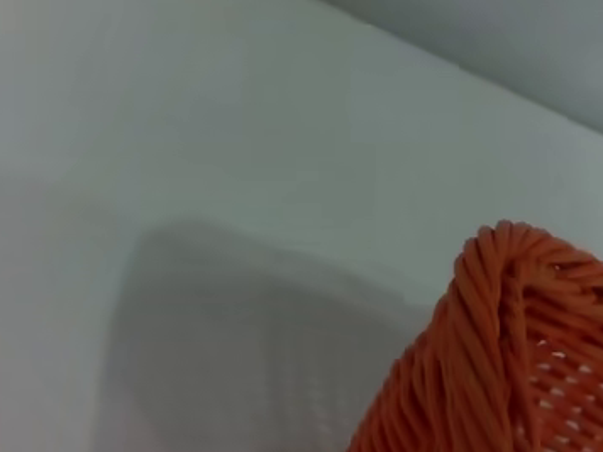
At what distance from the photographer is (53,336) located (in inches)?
10.27

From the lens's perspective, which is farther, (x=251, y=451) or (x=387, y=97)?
(x=387, y=97)

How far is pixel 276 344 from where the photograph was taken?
30.9cm

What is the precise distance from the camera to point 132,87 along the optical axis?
1.024 feet

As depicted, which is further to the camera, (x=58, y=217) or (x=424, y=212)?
(x=424, y=212)

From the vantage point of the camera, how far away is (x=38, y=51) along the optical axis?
29.4cm

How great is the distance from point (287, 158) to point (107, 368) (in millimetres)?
108

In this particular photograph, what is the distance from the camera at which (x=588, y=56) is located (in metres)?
0.458

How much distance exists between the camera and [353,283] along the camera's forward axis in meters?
0.341

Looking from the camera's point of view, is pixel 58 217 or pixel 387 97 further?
pixel 387 97

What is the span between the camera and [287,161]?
34.4 centimetres

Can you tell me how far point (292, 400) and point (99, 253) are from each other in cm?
7.3

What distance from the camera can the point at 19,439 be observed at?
244mm

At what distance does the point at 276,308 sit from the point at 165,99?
2.91 inches

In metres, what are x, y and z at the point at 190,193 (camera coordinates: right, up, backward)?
(-0.034, 0.010, -0.310)

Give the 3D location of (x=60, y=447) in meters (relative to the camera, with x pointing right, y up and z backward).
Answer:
(-0.059, -0.055, -0.250)

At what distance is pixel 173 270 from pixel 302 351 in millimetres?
49

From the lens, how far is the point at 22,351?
0.253 metres

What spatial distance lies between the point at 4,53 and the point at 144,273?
0.073 meters

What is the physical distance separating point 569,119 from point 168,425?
30.0 centimetres

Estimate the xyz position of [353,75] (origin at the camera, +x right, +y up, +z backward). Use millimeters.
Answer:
(19, 56, -387)
